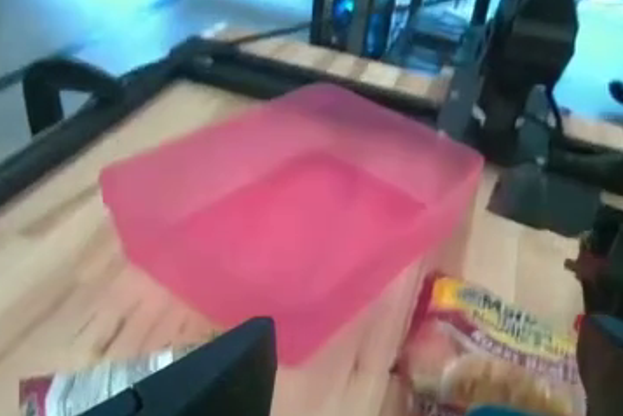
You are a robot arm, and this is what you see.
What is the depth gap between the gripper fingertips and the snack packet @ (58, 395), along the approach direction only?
Close to 14.2 centimetres.
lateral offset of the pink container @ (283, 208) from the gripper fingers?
Should be 10.0 centimetres left.
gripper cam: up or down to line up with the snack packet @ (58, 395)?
Head down to aim at the snack packet @ (58, 395).
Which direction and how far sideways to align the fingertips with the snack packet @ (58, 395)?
17.6 centimetres left, approximately.
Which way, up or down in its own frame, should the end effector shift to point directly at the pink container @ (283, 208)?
To aim directly at the pink container @ (283, 208), the end effector must shift, in its own frame, down.
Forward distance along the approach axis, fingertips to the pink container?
Close to 37.6 centimetres.
